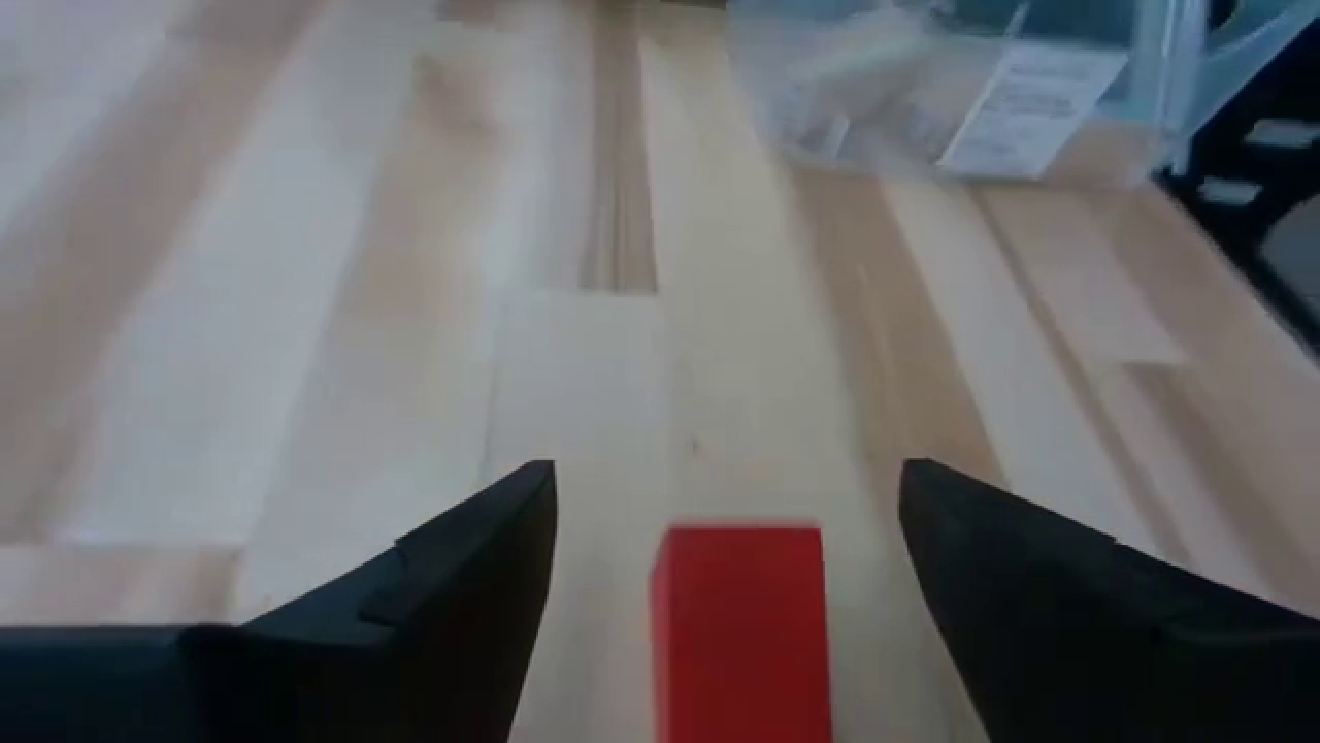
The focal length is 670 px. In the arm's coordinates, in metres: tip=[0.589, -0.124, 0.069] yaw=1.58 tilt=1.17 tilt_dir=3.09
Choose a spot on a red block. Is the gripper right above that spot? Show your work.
Red block: at (741, 628)
Spot straight below the gripper: (701, 568)
Error right in the picture ~ 0.007 m
Error up in the picture ~ -0.010 m
Picture right, in the arm's axes = (cos(yaw), sin(yaw)) = (cos(1.58), sin(1.58)) = (-0.009, 1.000)
Picture up, in the arm's axes = (-sin(yaw), cos(yaw)) = (-1.000, -0.009)
Move = error right * picture right + error up * picture up = 0.007 * (-0.009, 1.000) + (-0.010) * (-1.000, -0.009) = (0.010, 0.007) m
Goal = tip + move = (0.589, -0.124) + (0.010, 0.007) = (0.599, -0.117) m
Distance to move = sqrt(0.010**2 + 0.007**2) = 0.012 m
Lined up (within 0.02 m)? 0.012 < 0.02, so yes
